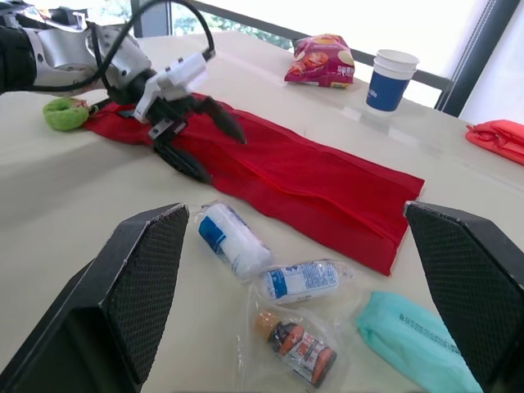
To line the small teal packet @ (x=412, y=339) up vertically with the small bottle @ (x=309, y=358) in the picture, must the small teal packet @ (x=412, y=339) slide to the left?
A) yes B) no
A
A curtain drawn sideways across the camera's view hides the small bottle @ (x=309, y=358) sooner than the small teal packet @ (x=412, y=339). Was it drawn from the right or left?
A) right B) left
B
